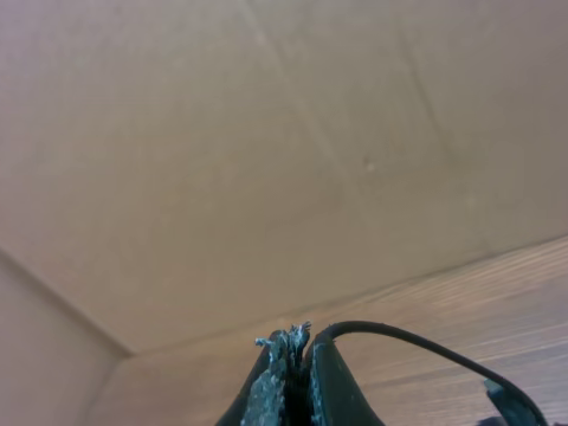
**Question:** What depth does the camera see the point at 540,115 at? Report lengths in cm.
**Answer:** That's 42.5 cm.

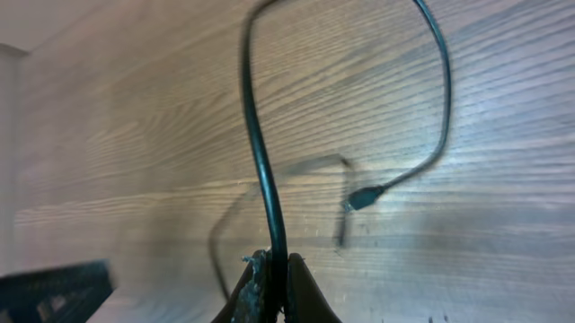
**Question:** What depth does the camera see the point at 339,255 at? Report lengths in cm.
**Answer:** That's 29.8 cm.

